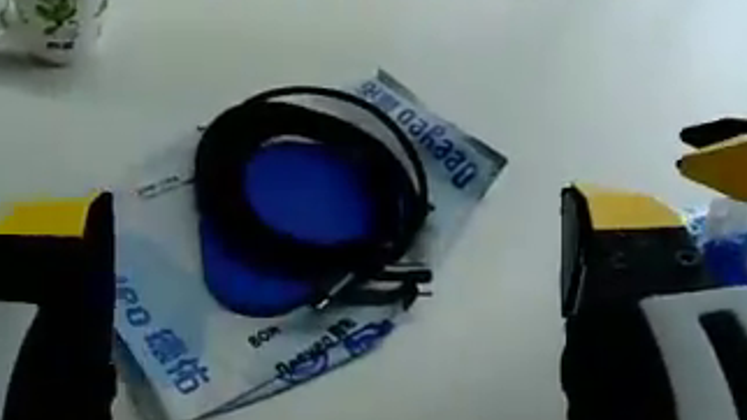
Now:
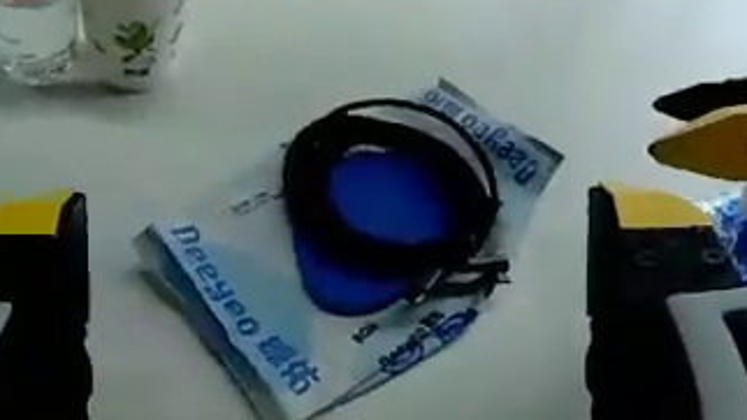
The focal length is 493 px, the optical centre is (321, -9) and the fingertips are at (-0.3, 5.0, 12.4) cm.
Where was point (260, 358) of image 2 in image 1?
[146, 351]
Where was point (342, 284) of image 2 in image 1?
[250, 281]
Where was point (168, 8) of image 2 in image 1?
out of view
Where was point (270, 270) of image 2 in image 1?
[171, 259]
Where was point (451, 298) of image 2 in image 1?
[367, 306]
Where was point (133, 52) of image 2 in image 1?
[55, 24]
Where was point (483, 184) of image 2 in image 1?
[414, 185]
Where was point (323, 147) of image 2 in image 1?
[241, 134]
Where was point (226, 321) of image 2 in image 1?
[116, 308]
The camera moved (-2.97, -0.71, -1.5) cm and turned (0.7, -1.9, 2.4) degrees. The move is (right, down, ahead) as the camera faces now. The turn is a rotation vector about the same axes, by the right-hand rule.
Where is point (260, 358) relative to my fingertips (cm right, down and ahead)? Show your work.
In image 1: (146, 351)
Lens distortion: too large to triangulate
Depth ≈ 15.2 cm
Right of the camera ≈ -2.3 cm
Down from the camera ≈ 14.3 cm
Offset = (right, down, depth) - fingertips = (-2.3, 14.3, 15.2) - (-0.3, 5.0, 12.4) = (-2.0, 9.3, 2.8) cm
If I closed now, would that point be between the fingertips? no
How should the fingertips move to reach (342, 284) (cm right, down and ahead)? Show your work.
In image 1: (250, 281)
Lens distortion: too large to triangulate
Depth ≈ 19.1 cm
Right of the camera ≈ 0.9 cm
Down from the camera ≈ 13.0 cm
Offset = (right, down, depth) - fingertips = (0.9, 13.0, 19.1) - (-0.3, 5.0, 12.4) = (1.2, 8.0, 6.7) cm
If I closed now, would that point be between the fingertips? no
